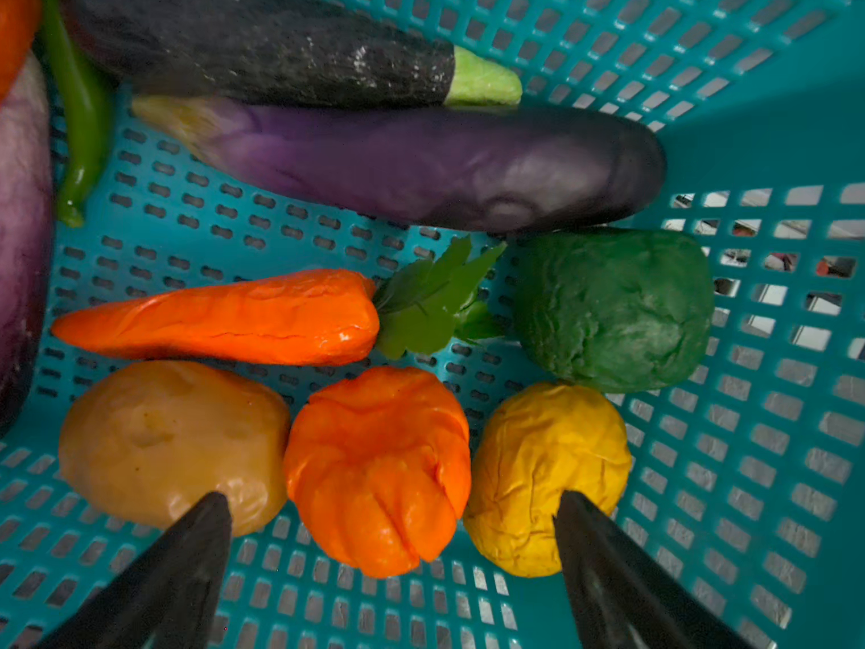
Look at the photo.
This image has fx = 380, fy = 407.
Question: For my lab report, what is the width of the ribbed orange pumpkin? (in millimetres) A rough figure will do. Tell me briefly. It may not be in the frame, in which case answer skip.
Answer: About 63 mm.

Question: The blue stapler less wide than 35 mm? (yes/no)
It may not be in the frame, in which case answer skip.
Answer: skip

